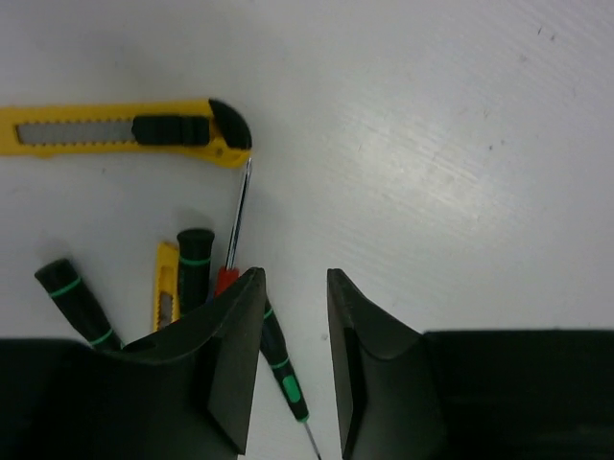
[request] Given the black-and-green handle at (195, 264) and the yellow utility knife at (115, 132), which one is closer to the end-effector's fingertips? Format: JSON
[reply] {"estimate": "black-and-green handle"}
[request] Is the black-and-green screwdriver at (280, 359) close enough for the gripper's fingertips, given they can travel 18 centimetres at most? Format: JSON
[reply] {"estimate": true}
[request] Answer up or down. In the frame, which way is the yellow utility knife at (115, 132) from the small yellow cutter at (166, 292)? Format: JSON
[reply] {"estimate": "up"}
